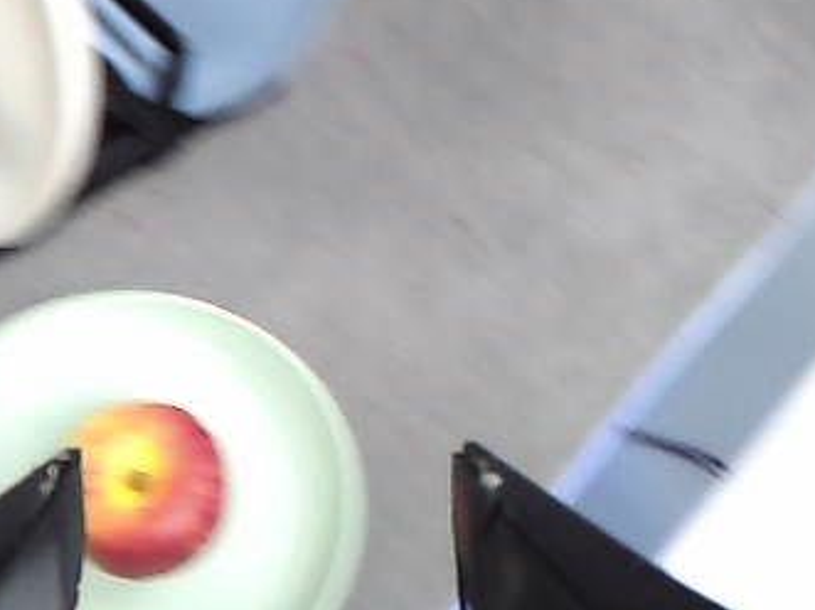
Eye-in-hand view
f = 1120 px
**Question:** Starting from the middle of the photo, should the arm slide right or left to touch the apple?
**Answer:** Left

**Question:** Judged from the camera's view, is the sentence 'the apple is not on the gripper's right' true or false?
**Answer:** True

